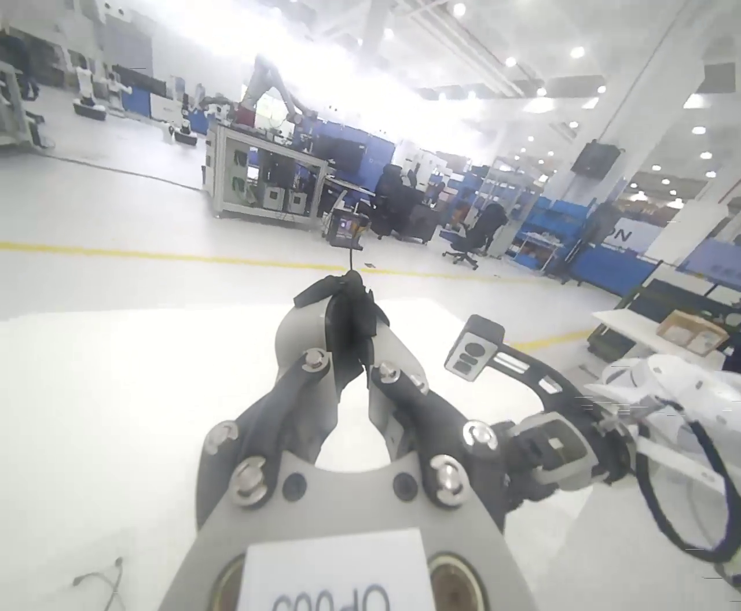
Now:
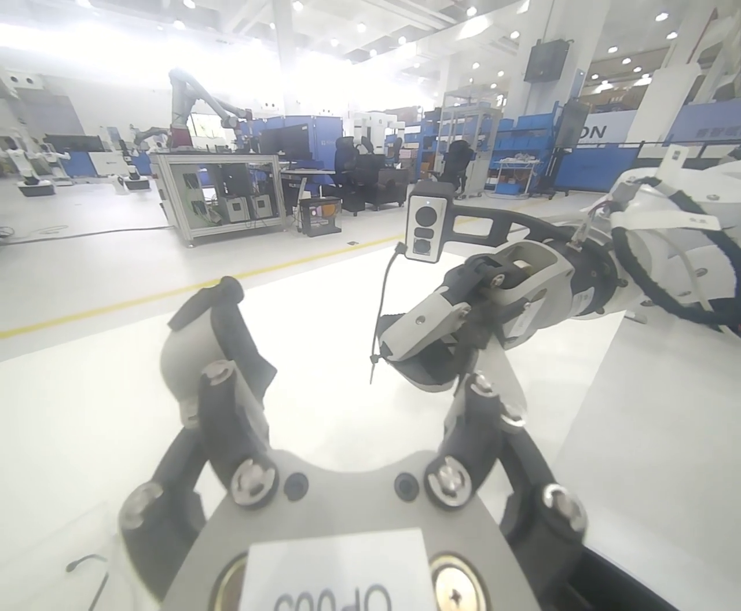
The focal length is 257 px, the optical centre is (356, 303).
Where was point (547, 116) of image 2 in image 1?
[582, 207]
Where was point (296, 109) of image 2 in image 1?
[356, 122]
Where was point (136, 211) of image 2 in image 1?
[176, 164]
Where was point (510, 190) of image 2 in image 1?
[528, 263]
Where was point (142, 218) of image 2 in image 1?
[180, 174]
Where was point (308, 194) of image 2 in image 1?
[342, 205]
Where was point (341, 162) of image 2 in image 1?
[382, 186]
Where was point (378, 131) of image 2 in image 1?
[425, 170]
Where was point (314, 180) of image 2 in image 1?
[353, 195]
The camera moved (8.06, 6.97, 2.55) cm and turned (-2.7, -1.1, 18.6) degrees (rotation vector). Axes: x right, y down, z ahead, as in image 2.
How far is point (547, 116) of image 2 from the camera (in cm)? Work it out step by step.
Same point in image 1: (582, 207)
Lens distortion: small
With the camera's turn undone = (582, 207) rotated by (2.7, 1.1, -18.6) degrees = (550, 120)
Shift in y = 120 − 116 = 4 px, too small to triangulate
Estimated depth ≈ 485.7 cm
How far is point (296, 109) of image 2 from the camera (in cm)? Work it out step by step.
Same point in image 1: (356, 122)
Lens distortion: small
With the camera's turn undone = (356, 122) rotated by (2.7, 1.1, -18.6) degrees = (299, 113)
Shift in y = 113 − 109 = 4 px, too small to triangulate
Estimated depth ≈ 541.5 cm
